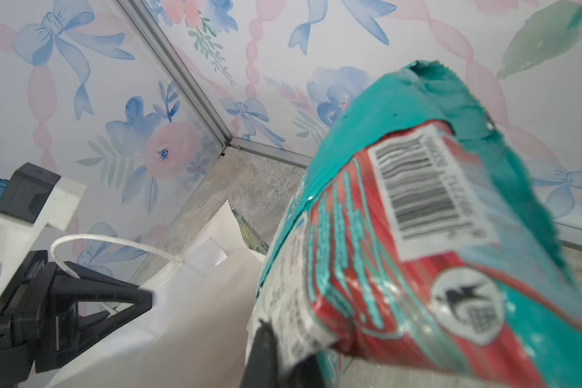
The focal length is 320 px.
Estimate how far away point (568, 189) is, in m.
0.400
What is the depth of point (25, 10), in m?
0.498
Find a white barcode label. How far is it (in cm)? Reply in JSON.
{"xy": [433, 205], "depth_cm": 6.6}
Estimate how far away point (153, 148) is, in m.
0.710
